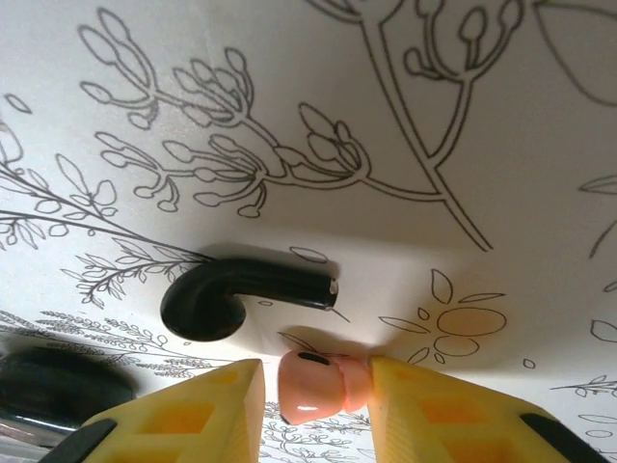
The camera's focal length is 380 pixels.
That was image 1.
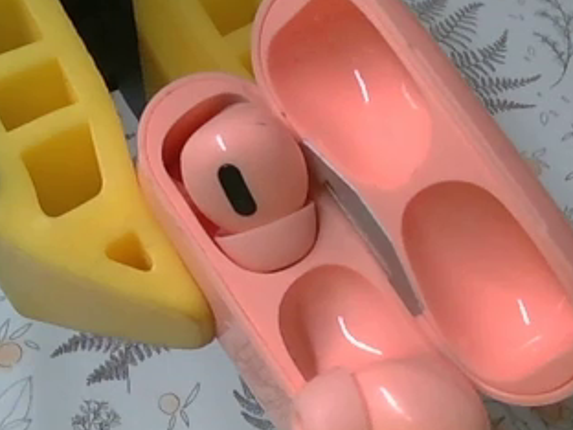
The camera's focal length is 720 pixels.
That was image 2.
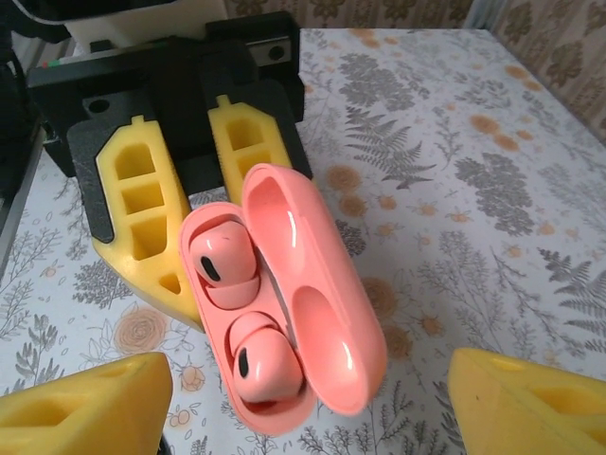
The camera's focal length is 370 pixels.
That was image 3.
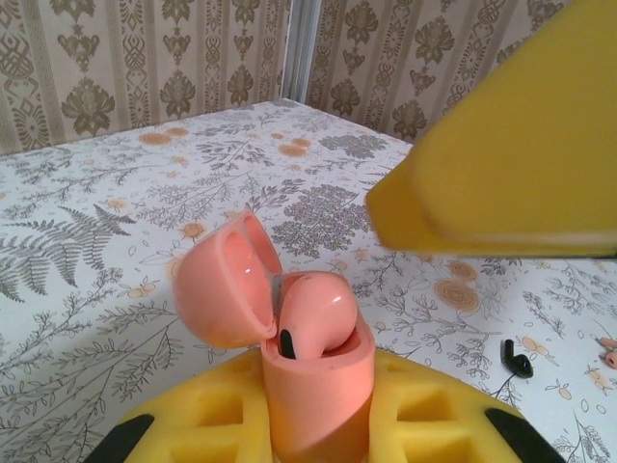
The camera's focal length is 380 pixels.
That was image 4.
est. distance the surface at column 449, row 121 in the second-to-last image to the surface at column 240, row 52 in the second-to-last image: 44.3cm
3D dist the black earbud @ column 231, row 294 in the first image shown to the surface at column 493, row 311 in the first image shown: 5.0cm
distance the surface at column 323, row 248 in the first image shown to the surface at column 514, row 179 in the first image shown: 3.0cm
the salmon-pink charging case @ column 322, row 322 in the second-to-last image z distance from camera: 8.6cm
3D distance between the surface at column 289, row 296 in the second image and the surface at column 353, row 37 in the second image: 3.3cm
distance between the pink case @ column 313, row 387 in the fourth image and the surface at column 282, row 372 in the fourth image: 0.6cm
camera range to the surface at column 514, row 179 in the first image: 4.9cm
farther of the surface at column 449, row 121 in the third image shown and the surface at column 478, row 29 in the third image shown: The surface at column 478, row 29 in the third image shown
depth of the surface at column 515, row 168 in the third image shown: 45.5cm
